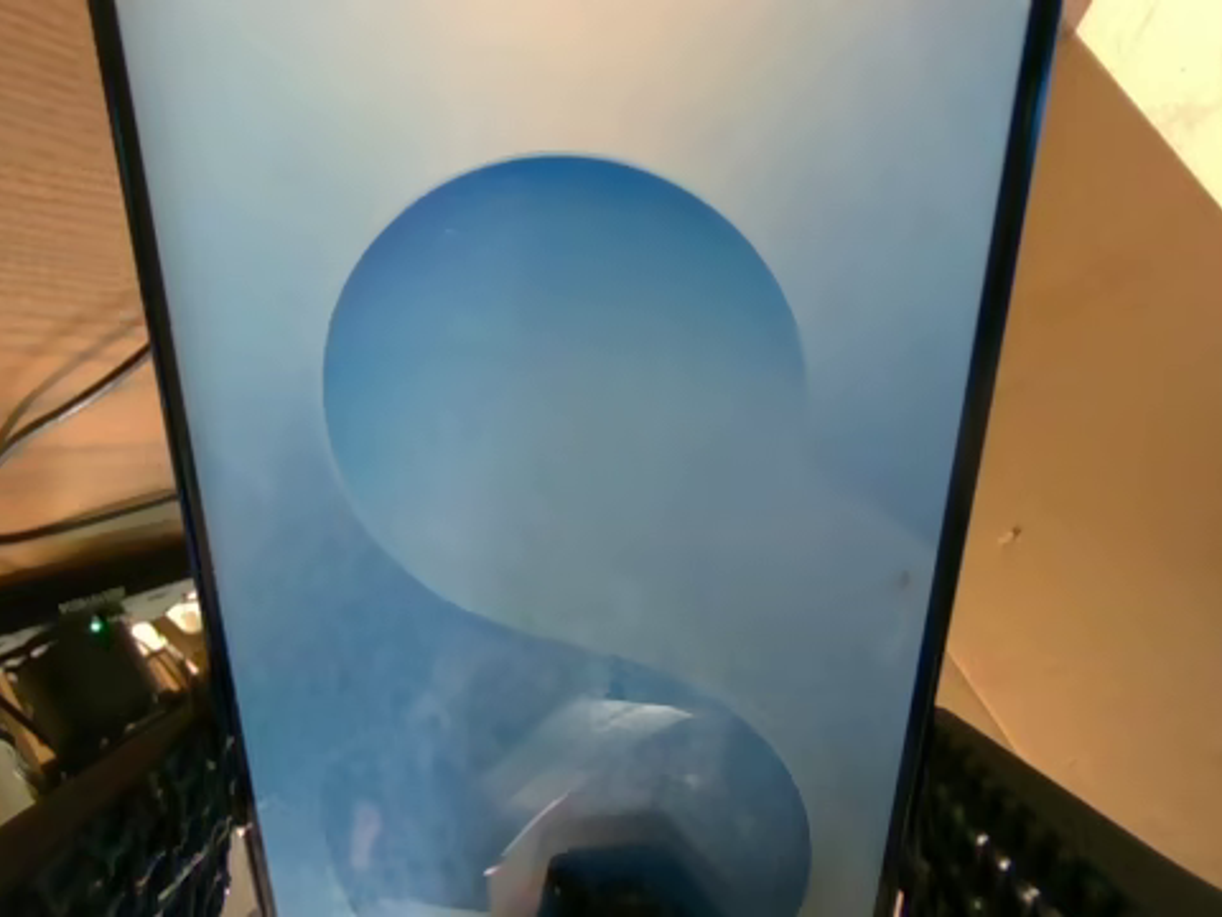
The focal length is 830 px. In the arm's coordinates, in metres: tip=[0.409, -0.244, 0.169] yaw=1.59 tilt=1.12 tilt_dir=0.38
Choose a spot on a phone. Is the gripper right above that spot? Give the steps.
Phone: at (576, 245)
Spot straight below the gripper: (565, 752)
Offset right in the picture: about 0.030 m
Offset up in the picture: about 0.030 m
Picture right, in the arm's axes = (cos(yaw), sin(yaw)) = (cos(1.59), sin(1.59)) = (-0.019, 1.000)
Picture up, in the arm's axes = (-sin(yaw), cos(yaw)) = (-1.000, -0.019)
Move = offset right * picture right + offset up * picture up = 0.030 * (-0.019, 1.000) + 0.030 * (-1.000, -0.019) = (-0.031, 0.029) m
New position = tip + move = (0.409, -0.244) + (-0.031, 0.029) = (0.378, -0.215) m
Distance to move = sqrt((-0.031)^2 + 0.029^2) = 0.042 m
Lined up (within 0.02 m)? 0.042 >= 0.02, so no
